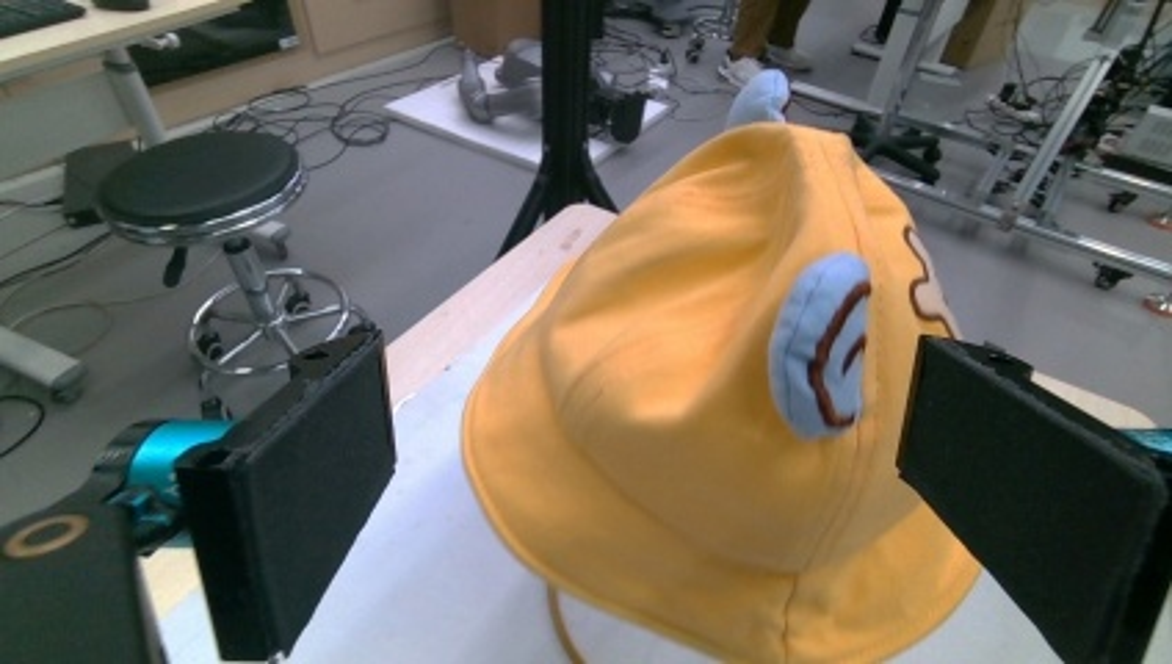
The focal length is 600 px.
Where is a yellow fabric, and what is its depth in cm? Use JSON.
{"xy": [733, 532], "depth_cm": 17.2}
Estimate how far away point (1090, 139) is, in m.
2.009
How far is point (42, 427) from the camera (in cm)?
118.8
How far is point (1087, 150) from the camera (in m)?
2.138
